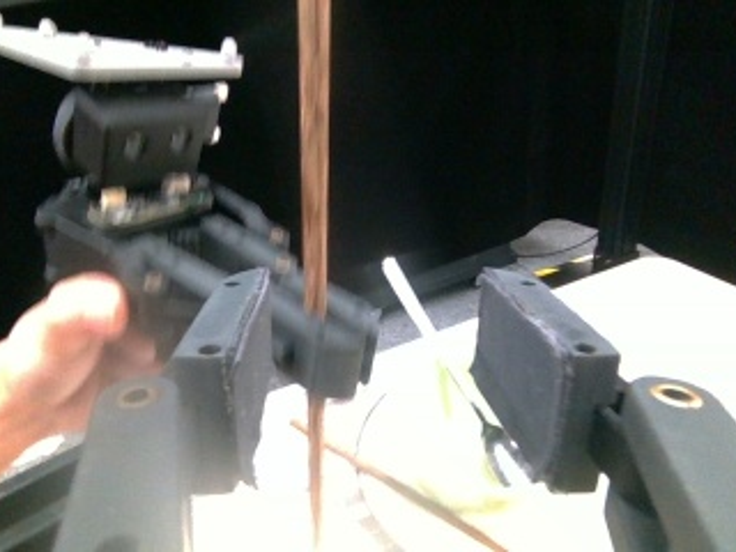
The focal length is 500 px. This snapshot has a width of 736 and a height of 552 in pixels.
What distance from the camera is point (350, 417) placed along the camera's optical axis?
412 millimetres

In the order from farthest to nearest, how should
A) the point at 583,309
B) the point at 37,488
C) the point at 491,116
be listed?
the point at 491,116 > the point at 583,309 > the point at 37,488

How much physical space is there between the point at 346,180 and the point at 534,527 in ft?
3.650

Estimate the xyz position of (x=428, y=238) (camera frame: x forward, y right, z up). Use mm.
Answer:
(1556, 184, 117)

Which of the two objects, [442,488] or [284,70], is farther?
[284,70]

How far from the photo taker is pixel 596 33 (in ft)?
4.520

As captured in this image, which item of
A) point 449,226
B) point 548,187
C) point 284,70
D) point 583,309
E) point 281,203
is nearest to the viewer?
point 583,309

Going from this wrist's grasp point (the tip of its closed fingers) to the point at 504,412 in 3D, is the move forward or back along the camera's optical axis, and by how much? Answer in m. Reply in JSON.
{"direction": "back", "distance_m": 0.023}

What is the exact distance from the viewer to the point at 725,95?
1.178m

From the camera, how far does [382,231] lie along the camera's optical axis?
4.800 feet

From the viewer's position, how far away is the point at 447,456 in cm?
36.7

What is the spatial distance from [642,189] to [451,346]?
1.251 metres

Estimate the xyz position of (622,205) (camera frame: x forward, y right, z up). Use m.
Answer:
(1.494, 0.731, 0.203)

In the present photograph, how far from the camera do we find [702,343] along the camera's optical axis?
17.20 inches

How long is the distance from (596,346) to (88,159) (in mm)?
171

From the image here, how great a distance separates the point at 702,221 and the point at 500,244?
562mm

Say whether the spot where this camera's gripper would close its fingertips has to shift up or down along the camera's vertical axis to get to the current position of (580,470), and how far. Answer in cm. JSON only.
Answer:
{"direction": "down", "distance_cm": 2.3}

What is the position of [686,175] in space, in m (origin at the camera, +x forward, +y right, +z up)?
(1.322, 0.806, 0.255)

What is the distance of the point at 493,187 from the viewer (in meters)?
1.587

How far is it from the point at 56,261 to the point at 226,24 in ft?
3.381

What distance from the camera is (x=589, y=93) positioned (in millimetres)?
1457

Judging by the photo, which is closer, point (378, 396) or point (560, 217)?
point (378, 396)

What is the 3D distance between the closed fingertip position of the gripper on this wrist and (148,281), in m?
0.080

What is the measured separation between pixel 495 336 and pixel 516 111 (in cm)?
154.8

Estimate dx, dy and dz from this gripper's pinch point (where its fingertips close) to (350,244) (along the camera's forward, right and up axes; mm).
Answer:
(1321, -53, 95)

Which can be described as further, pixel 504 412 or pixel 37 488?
pixel 504 412

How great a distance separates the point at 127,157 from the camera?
0.572ft
